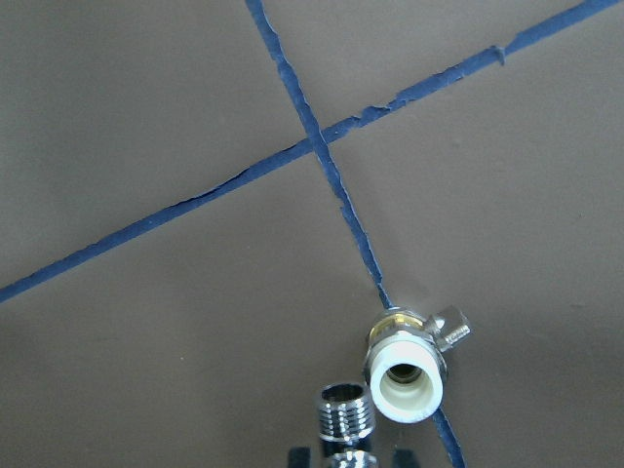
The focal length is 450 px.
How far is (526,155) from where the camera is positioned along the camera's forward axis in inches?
11.09

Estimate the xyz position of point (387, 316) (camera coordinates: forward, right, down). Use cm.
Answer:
(29.0, 4.8, 5.4)

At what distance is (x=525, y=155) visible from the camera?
0.28 m

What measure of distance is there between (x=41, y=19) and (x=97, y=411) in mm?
299

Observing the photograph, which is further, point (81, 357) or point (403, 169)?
point (81, 357)

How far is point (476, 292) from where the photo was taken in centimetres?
29.1

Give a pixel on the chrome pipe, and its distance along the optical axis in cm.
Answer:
(348,413), 18.2 cm

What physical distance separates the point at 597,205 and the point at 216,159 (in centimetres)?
24.8

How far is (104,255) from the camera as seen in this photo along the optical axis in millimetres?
337

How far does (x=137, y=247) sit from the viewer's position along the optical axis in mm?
332

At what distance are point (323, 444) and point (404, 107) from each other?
0.21 m

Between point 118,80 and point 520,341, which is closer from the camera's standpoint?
point 520,341

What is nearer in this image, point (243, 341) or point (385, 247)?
point (385, 247)

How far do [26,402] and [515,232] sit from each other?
0.39 metres

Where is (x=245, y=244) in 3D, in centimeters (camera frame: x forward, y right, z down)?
(31.7, -4.8, 0.8)

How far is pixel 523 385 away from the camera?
0.950 ft

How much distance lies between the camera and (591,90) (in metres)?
0.27

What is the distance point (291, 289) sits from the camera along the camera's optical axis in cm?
31.3
